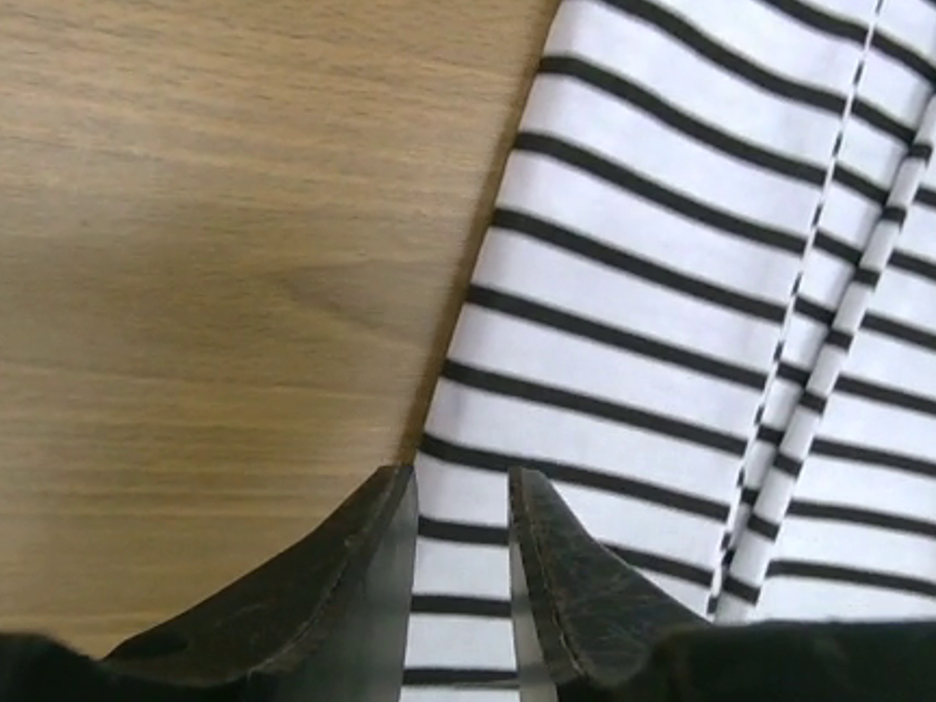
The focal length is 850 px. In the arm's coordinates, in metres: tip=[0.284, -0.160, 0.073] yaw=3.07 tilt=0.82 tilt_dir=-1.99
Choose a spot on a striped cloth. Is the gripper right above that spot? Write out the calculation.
Striped cloth: at (846, 107)
Going straight down, the gripper lands at: (384, 426)
Offset right in the picture ≈ 0.125 m
Offset up in the picture ≈ 0.080 m
Picture right, in the arm's axes = (cos(yaw), sin(yaw)) = (cos(3.07), sin(3.07)) = (-0.997, 0.072)
Picture up, in the arm's axes = (-sin(yaw), cos(yaw)) = (-0.072, -0.997)
Move = offset right × picture right + offset up × picture up = 0.125 × (-0.997, 0.072) + 0.080 × (-0.072, -0.997) = (-0.130, -0.071) m
Goal = tip + move = (0.284, -0.160) + (-0.130, -0.071) = (0.154, -0.231) m
Distance to move = √((-0.130)² + (-0.071)²) = 0.148 m
Lined up (within 0.02 m)? 0.148 ≥ 0.02, so no
